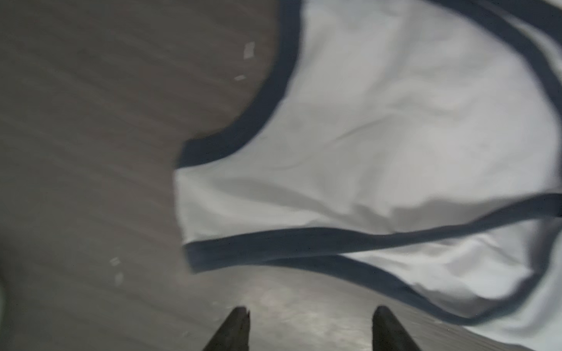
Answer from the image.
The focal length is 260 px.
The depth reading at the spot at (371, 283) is 17.7cm.
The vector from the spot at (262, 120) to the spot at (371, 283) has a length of 13.1cm.
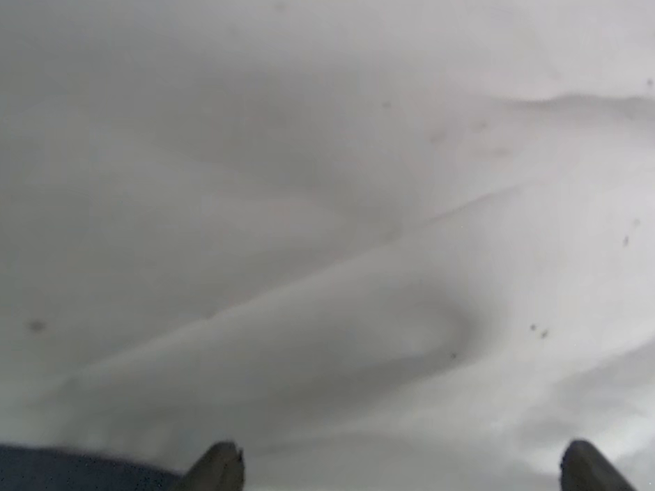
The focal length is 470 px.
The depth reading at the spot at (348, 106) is 10.0cm.
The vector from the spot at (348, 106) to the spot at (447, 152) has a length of 2.5cm.
